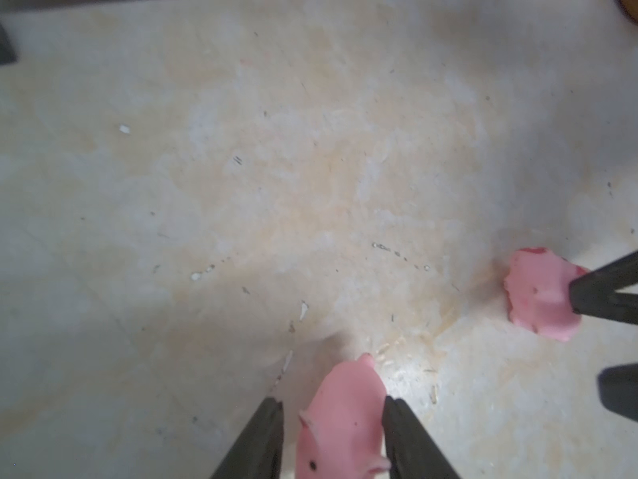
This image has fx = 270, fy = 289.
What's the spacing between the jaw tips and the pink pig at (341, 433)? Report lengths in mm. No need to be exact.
13
